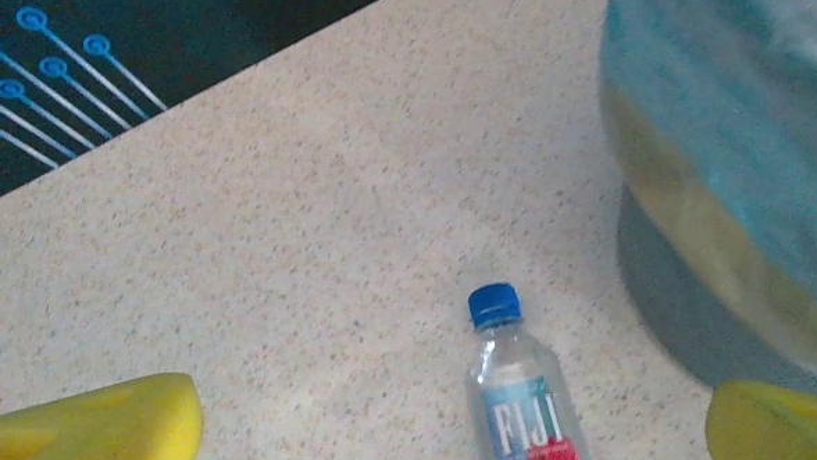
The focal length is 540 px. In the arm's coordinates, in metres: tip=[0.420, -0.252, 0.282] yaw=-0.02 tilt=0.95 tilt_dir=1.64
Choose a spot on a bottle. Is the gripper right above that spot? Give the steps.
Bottle: at (535, 431)
Spot straight below the gripper: (506, 458)
Error right in the image ≈ 0.015 m
Error up in the image ≈ 0.013 m
Image right, in the arm's axes = (cos(yaw), sin(yaw)) = (cos(-0.02), sin(-0.02)) = (1.000, -0.020)
Image up, in the arm's axes = (-sin(yaw), cos(yaw)) = (0.020, 1.000)
Move = error right * image right + error up * image up = 0.015 * (1.000, -0.020) + 0.013 * (0.020, 1.000) = (0.015, 0.013) m
Target = tip + move = (0.420, -0.252) + (0.015, 0.013) = (0.435, -0.239) m
Length of the move = sqrt(0.015^2 + 0.013^2) = 0.01985 m
Lined up (within 0.02 m)? 0.01985 < 0.02, so yes
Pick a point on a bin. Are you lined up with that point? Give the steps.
Bin: at (737, 182)
Spot straight below the gripper: (506, 458)
Error right in the image ≈ 0.059 m
Error up in the image ≈ 0.046 m
Image right, in the arm's axes = (cos(yaw), sin(yaw)) = (cos(-0.02), sin(-0.02)) = (1.000, -0.020)
Image up, in the arm's axes = (-sin(yaw), cos(yaw)) = (0.020, 1.000)
Move = error right * image right + error up * image up = 0.059 * (1.000, -0.020) + 0.046 * (0.020, 1.000) = (0.060, 0.045) m
Target = tip + move = (0.420, -0.252) + (0.060, 0.045) = (0.480, -0.207) m
Length of the move = sqrt(0.060^2 + 0.045^2) = 0.075 m
Lined up (within 0.02 m)? 0.075 >= 0.02, so no
